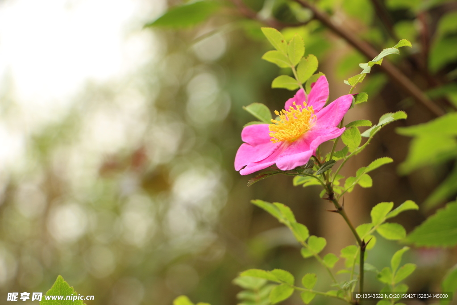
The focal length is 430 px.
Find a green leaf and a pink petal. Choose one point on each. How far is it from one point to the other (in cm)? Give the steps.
Green leaf: at (260, 274), depth ~ 17.0 cm
Pink petal: at (253, 153), depth ~ 17.4 cm
Difference across the image ~ 4.8 cm
Depth difference = 17.4 - 17.0 = 0.4 cm
Distance = sqrt(difference across the image**2 + depth difference**2) = sqrt(4.8**2 + 0.4**2) = 4.8 cm
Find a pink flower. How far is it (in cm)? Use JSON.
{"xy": [293, 131], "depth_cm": 17.2}
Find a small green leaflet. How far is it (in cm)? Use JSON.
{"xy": [285, 82], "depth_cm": 17.2}
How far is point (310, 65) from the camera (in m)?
0.168
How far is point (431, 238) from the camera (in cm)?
20.6
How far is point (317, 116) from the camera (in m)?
0.170
